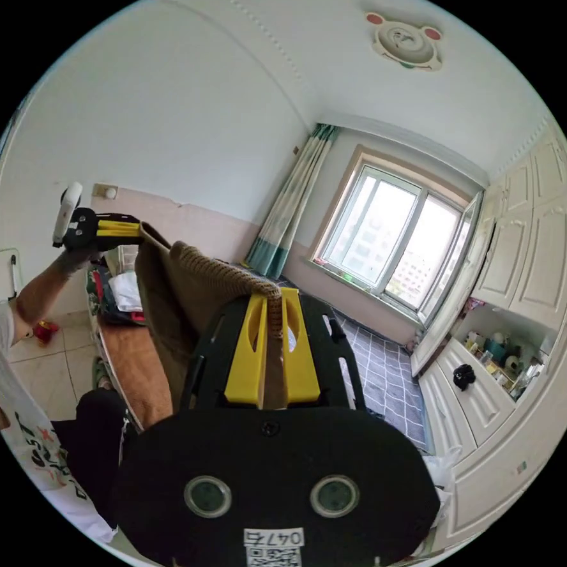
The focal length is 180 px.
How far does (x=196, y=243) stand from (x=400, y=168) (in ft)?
10.24

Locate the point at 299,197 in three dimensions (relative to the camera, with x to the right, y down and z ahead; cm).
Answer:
(25.7, -136.5, 267.3)

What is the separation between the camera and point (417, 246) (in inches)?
90.85

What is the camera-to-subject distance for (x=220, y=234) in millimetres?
2348

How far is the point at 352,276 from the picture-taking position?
2746 mm

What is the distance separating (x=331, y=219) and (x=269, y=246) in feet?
3.57

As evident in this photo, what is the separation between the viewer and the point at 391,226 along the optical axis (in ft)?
8.16

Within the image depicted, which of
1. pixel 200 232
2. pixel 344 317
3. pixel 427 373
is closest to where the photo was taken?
pixel 427 373

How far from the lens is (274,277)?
278.5 centimetres

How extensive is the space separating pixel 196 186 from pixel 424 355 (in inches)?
126.41

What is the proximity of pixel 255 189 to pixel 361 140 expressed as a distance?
195.1cm

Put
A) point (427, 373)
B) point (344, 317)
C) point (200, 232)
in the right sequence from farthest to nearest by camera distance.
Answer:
1. point (344, 317)
2. point (200, 232)
3. point (427, 373)

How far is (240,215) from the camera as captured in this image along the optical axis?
2.46 m

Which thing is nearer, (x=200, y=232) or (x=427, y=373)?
(x=427, y=373)

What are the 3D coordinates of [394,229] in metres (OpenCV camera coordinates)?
(1.756, -0.874, 2.474)

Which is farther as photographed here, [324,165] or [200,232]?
[324,165]

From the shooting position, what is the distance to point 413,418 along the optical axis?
100.8 centimetres

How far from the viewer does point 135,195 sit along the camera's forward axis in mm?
1219

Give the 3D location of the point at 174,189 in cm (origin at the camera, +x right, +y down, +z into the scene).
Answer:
(-112.2, -97.9, 152.3)

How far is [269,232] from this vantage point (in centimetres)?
282.5

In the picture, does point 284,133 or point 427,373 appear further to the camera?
point 284,133

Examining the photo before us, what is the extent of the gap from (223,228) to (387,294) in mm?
2667

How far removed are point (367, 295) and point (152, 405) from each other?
8.749 feet
